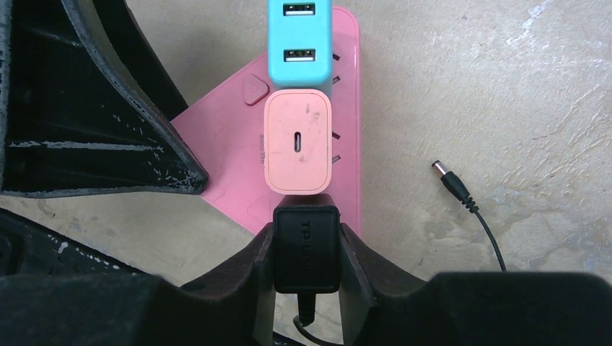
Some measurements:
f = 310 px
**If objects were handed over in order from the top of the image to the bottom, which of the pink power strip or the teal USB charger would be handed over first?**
the teal USB charger

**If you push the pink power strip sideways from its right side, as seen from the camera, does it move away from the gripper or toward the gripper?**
away from the gripper

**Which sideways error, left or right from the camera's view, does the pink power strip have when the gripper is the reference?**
left

